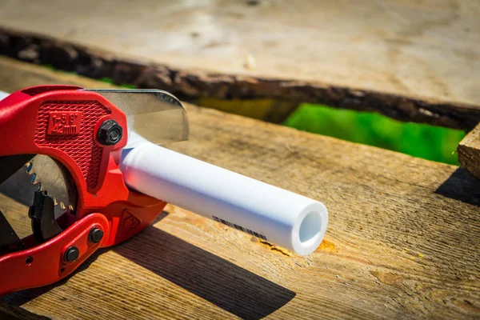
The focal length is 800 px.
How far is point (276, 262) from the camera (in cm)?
39.9
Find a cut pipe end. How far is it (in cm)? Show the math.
Location: (310, 228)
Edge pixels: (300, 254), (320, 202)
Span in pixels = √((320 - 300)² + (254 - 202)²) = 56 px
Real span ≈ 2.5 cm
Depth = focal length · real span / span in pixels = 800 · 2.5 / 56 = 35.7 cm
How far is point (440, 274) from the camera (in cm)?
38.0
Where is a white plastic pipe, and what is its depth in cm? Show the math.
Location: (226, 196)
Edge pixels: (123, 158), (323, 233)
Span in pixels = √((323 - 123)² + (233 - 158)²) = 214 px
Real span ≈ 9.9 cm
Depth = focal length · real span / span in pixels = 800 · 9.9 / 214 = 37.0 cm
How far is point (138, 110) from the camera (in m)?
0.400
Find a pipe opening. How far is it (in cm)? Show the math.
Location: (310, 226)
Edge pixels: (302, 242), (317, 212)
Span in pixels = √((317 - 302)² + (242 - 212)²) = 34 px
Real span ≈ 1.6 cm
Depth = focal length · real span / span in pixels = 800 · 1.6 / 34 = 37.6 cm
